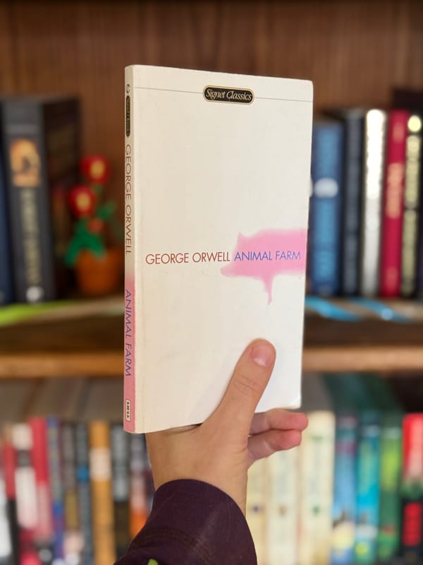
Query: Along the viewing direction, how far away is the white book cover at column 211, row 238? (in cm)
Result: about 53.6 cm
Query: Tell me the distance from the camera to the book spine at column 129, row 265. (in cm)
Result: about 52.3 cm
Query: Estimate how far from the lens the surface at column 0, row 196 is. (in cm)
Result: about 70.7 cm
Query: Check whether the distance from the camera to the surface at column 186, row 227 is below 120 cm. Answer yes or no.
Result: yes
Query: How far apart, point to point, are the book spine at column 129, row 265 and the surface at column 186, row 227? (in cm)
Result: about 3.6 cm
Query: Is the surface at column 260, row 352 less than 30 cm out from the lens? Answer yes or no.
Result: no
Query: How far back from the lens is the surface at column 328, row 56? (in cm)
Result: about 79.8 cm
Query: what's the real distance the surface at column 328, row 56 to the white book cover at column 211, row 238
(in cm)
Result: about 31.8 cm
